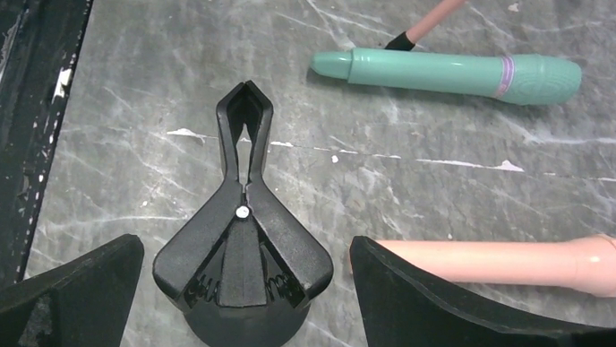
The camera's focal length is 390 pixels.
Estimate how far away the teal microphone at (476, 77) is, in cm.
33.8
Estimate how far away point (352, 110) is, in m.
0.369
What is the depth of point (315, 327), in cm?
32.0
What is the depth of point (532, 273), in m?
0.301
